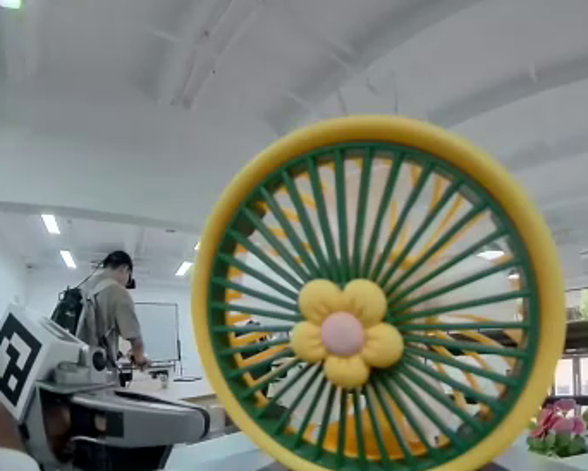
- what is distance of the spot at pixel (392, 83) to the camera
Tell me briefly.
- The camera is 2.69 m from the spot at pixel (392, 83).
- what depth is the spot at pixel (490, 74) at
Tell me briefly.
- Estimated at 2.28 m.
- Please estimate how far the spot at pixel (382, 109) lies from the spot at pixel (528, 152). Tell me briefly.
- That's roughly 2.43 m.
- Q: distance between the spot at pixel (392, 83) and the spot at pixel (566, 143)? Tell me briefly.
- Looks like 2.84 m.
- distance from camera to the spot at pixel (253, 105)? Tell me briefly.
- Close to 3.05 m.
- Compute the depth of the spot at pixel (382, 109) in camera coordinates. Tell me briefly.
- Maybe 3.05 m.
